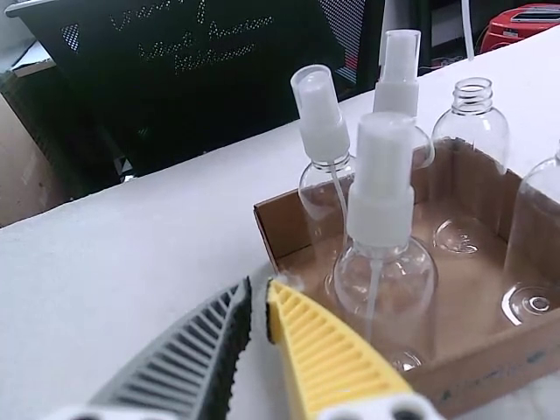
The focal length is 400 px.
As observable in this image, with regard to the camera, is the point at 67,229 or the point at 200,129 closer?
the point at 67,229

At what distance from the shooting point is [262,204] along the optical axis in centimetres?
24.2

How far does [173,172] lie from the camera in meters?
0.373

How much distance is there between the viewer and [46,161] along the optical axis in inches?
29.10

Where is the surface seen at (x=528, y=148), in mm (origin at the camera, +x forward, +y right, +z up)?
(291, 186, 43)

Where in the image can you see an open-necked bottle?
(472,118)

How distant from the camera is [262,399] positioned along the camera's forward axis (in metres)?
0.207

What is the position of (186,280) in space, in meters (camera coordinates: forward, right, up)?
(0.276, -0.061, -0.051)

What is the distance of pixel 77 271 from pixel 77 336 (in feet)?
0.193

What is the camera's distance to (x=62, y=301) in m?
0.284

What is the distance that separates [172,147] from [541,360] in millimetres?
443

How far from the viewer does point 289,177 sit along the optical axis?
33.5cm

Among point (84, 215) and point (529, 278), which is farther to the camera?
point (84, 215)

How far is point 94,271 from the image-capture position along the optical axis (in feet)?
0.981

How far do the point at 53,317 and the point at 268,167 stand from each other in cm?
19.9

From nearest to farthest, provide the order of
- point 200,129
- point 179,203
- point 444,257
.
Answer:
1. point 444,257
2. point 179,203
3. point 200,129

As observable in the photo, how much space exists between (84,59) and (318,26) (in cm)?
27.3

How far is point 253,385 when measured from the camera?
0.697ft
